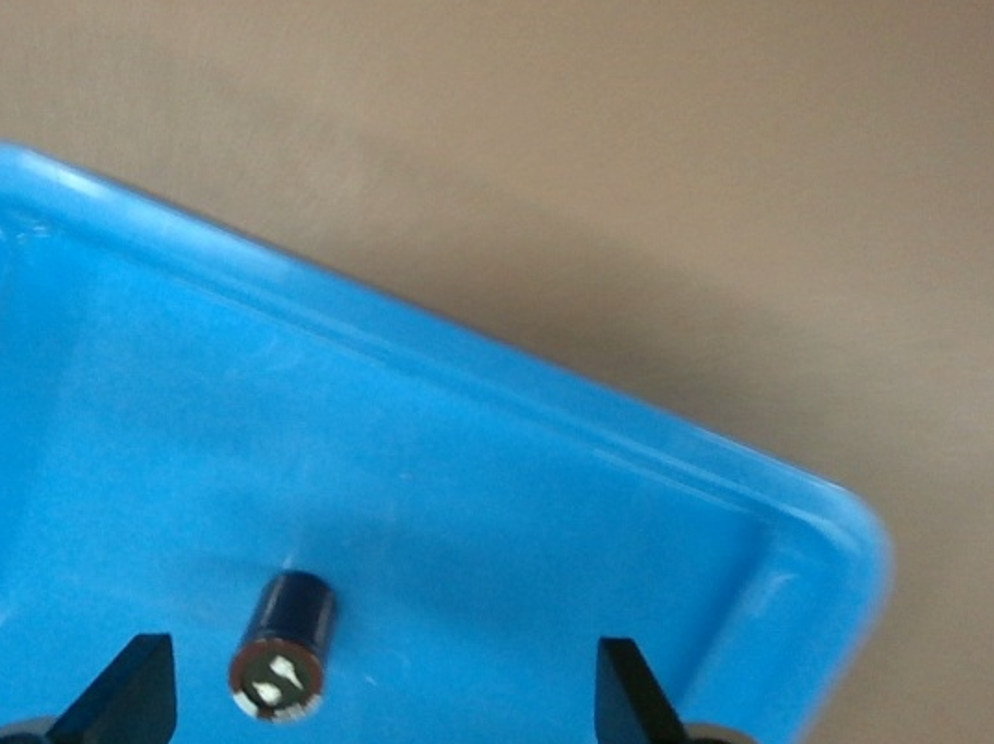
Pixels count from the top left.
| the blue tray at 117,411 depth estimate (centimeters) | 25.3 |
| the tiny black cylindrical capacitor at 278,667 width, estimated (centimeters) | 2.7 |
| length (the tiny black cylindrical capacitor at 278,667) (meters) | 0.053 |
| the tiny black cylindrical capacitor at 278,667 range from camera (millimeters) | 225 |
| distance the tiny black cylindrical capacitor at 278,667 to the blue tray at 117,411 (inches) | 4.2 |
